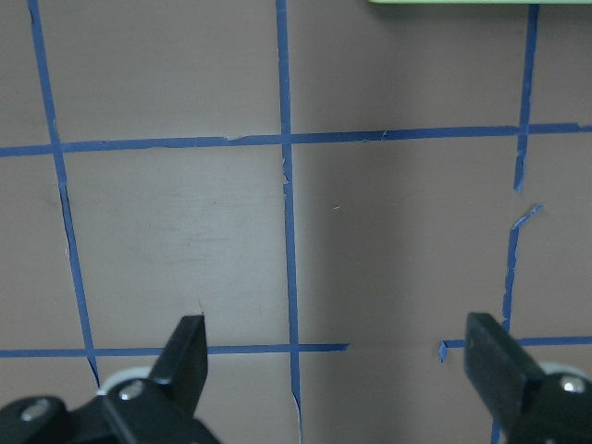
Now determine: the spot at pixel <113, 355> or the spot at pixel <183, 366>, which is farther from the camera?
the spot at pixel <113, 355>
